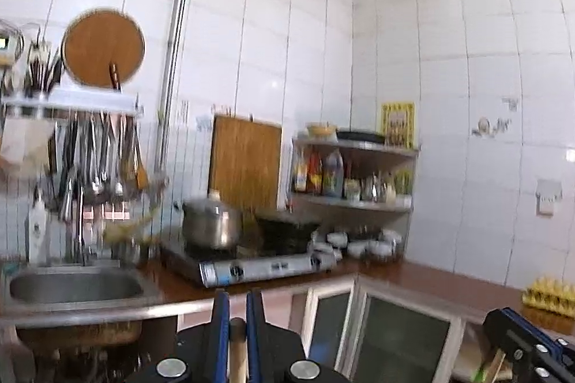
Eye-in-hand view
Estimate the width of the pot @ (213,224): is it above 0.18m? True or false? -> True.
To move the gas stove @ (206,268) onto the spot where the pot @ (213,224) is, which way and how far in camera left/right, up/down and forward/back? [m] -> 0.014m right, 0.146m up, 0.124m forward.
